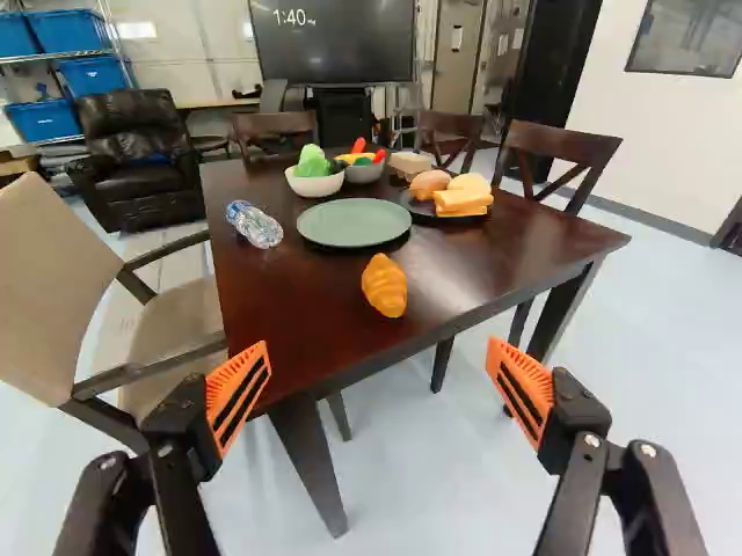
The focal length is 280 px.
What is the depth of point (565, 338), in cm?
126.4
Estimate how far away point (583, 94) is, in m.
2.48
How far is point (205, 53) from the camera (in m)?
2.92
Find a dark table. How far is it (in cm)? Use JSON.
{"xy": [487, 261], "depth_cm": 50.9}
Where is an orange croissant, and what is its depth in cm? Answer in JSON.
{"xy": [383, 286], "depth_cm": 39.0}
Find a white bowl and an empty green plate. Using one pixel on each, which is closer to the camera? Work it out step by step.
White bowl: pixel (314, 181), depth ≈ 72.4 cm
Empty green plate: pixel (354, 224), depth ≈ 62.9 cm
Depths: 62.9 < 72.4
Closer to the camera: empty green plate
